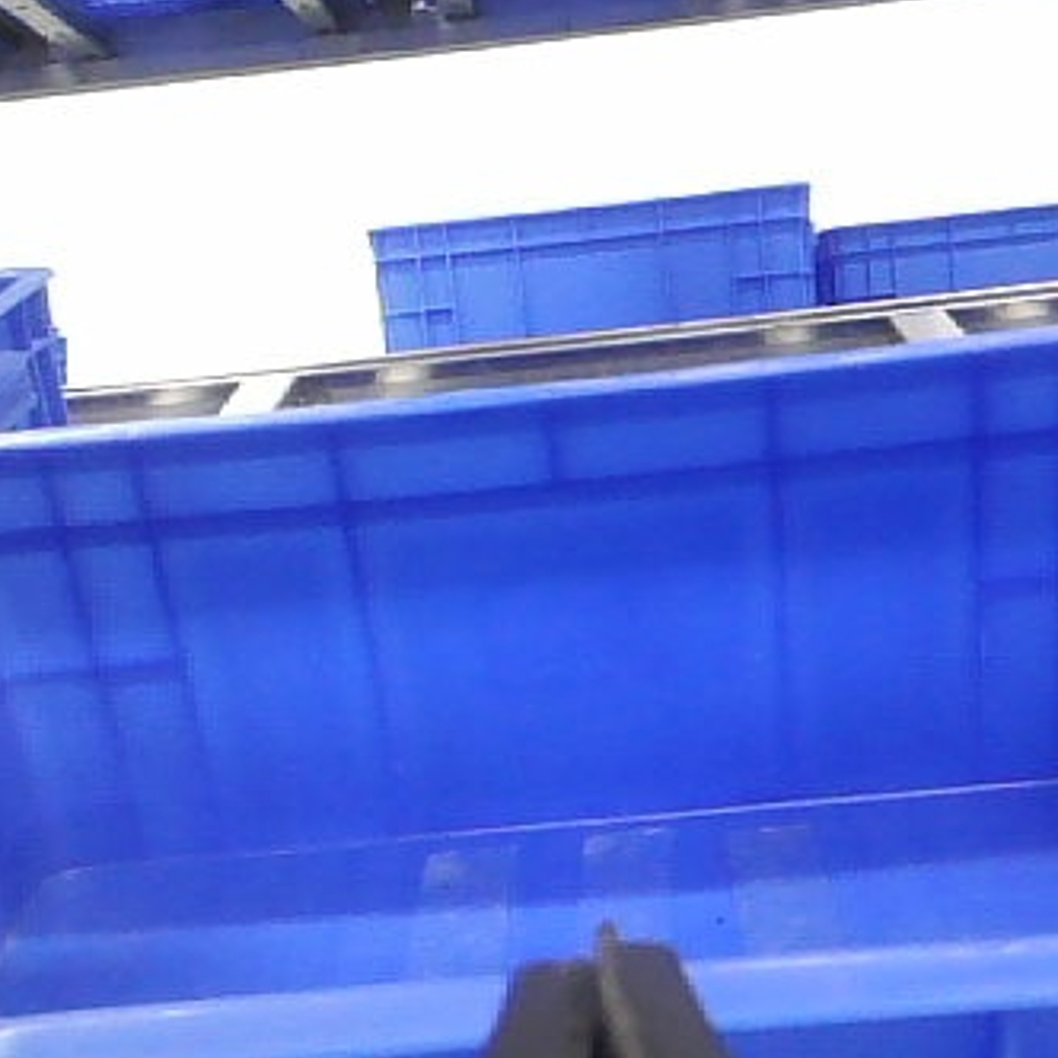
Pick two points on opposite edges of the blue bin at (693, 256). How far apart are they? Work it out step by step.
Actual size: about 43.3 cm
Edge pixels: (380, 291), (810, 245)
Size in pixels = sqrt((810 - 380)^2 + (291 - 245)^2) = 432 px
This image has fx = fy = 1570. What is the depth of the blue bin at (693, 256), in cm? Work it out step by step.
Distance from the camera = focal length * actual size / size in pixels = 1570 * 43.3 / 432 = 157.4 cm
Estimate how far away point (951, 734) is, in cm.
54.1
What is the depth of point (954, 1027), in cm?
21.1
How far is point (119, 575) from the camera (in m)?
0.521
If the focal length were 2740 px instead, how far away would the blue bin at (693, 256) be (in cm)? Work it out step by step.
Distance from the camera = focal length * actual size / size in pixels = 2740 * 43.3 / 432 = 274.6 cm
